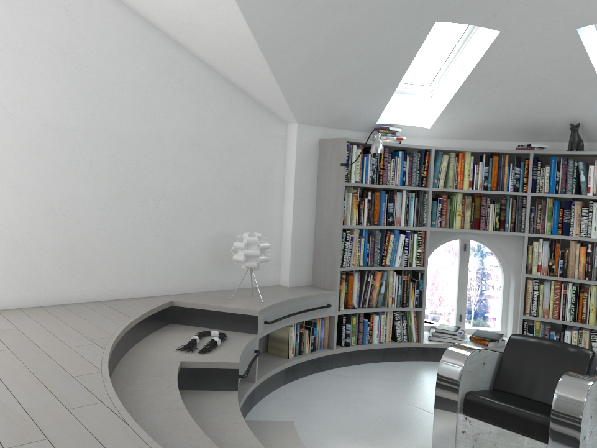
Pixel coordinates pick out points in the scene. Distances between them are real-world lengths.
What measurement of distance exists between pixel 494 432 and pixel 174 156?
2.91 m

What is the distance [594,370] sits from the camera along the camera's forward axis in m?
3.32

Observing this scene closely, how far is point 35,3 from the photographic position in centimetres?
355

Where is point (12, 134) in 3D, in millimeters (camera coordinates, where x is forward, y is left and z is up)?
(3541, 1846, 578)

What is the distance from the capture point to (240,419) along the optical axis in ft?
9.62

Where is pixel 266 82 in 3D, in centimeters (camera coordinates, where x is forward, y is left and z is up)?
(433, 26, 112)

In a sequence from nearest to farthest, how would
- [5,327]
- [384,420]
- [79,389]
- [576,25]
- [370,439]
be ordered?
[79,389] < [5,327] < [370,439] < [384,420] < [576,25]

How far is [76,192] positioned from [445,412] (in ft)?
9.24

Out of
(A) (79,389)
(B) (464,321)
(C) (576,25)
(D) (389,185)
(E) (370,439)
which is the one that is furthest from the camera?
(B) (464,321)

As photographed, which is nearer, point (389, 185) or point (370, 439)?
point (370, 439)

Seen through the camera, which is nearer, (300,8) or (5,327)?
(5,327)

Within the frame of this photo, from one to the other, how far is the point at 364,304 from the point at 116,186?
246cm

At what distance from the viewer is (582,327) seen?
16.2 ft

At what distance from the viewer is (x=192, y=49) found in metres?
4.25

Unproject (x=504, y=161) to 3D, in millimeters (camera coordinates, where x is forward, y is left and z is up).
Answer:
(5215, -1960, 591)

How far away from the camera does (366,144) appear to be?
5.07 meters

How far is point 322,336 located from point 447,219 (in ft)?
5.47

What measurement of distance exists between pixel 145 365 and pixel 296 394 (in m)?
1.48

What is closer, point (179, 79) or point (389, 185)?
point (179, 79)

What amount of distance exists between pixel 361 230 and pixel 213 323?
1.72m

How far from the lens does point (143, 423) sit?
2424 millimetres

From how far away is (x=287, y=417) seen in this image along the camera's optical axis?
3.85 m

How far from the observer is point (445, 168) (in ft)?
17.2
